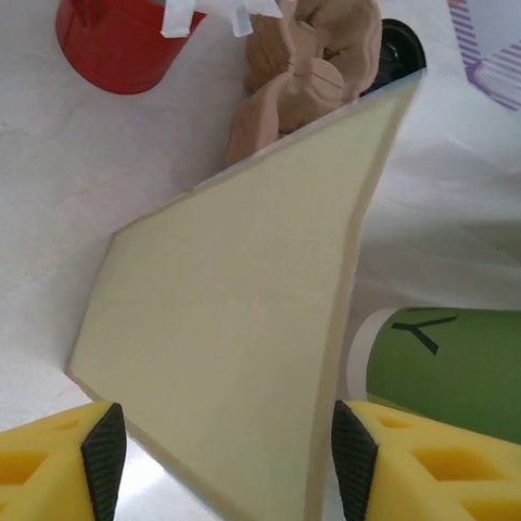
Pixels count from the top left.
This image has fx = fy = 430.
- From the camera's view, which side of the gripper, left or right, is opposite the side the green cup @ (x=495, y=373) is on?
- left
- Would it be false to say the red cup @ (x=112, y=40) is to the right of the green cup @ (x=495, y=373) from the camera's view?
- yes
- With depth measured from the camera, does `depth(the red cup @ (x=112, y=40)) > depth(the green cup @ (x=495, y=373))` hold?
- yes
